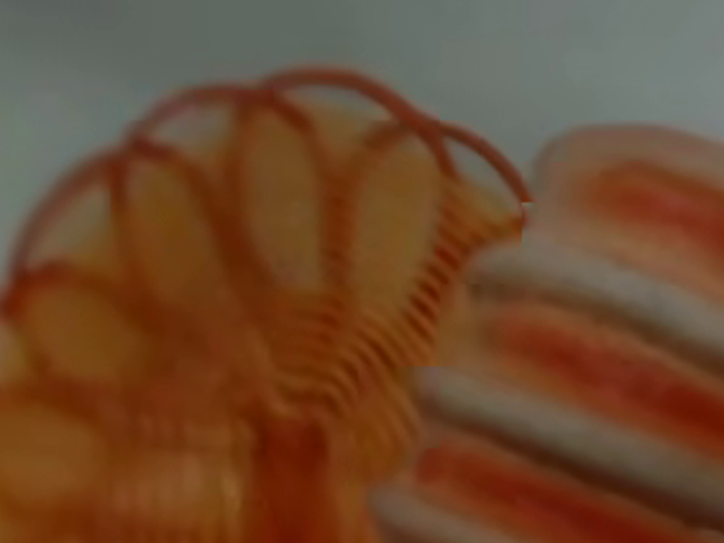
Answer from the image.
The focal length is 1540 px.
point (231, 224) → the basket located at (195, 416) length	4.0 centimetres.
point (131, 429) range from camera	31.0 centimetres.
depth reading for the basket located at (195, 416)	31.1 centimetres.
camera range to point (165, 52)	33.5 centimetres.
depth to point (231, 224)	31.9 centimetres.
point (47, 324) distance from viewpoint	31.2 centimetres.
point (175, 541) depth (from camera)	30.7 centimetres.
